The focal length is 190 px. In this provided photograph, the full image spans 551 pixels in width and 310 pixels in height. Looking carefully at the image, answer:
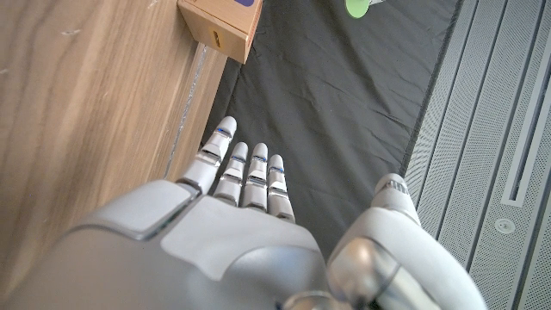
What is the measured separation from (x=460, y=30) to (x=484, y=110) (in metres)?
0.651

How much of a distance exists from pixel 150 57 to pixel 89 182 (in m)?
0.134

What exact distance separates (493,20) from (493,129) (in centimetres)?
88.3

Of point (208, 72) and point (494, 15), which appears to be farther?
point (494, 15)

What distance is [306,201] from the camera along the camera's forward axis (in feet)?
2.486

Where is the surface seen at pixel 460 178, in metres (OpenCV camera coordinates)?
(1.274, 0.110, 1.345)

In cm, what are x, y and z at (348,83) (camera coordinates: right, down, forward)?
(27.7, -29.1, 76.5)

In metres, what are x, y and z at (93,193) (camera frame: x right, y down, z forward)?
(-0.186, 0.029, 0.192)

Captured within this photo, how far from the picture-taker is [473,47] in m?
1.498

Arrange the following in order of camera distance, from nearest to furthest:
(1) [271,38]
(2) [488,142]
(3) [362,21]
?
(1) [271,38] → (3) [362,21] → (2) [488,142]

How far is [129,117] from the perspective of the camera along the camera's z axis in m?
0.211

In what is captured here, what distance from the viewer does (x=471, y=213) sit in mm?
1245

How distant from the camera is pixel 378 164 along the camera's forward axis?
819 millimetres

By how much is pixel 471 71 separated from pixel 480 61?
0.341 feet

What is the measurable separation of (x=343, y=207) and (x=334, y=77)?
1.605 feet

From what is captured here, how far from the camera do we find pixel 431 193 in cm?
145.0

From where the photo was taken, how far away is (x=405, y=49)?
31.72 inches

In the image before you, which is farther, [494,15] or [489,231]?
[494,15]

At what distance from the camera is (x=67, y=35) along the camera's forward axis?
0.398 feet

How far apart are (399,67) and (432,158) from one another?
1065 mm

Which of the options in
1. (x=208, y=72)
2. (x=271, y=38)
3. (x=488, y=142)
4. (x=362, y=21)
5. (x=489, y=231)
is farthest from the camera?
(x=488, y=142)

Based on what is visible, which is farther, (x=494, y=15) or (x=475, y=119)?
(x=494, y=15)

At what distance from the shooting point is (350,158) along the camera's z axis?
0.788 meters
